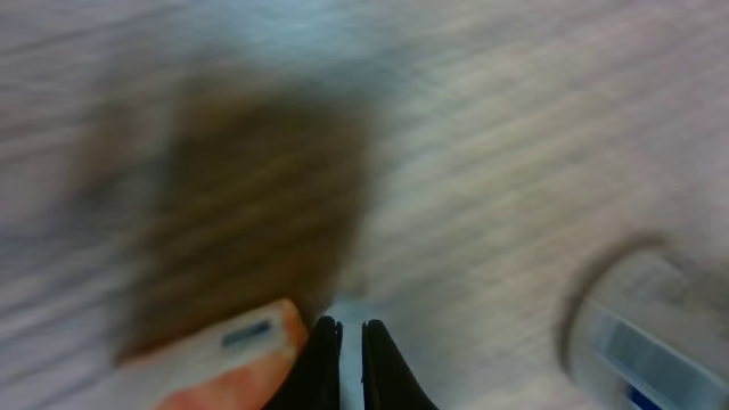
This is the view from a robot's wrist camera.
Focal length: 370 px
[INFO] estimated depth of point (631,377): 101 mm
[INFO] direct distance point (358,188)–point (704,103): 120 mm
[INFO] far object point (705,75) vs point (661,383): point (705,75)
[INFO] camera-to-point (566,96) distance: 109 mm
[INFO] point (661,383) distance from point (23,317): 161 mm
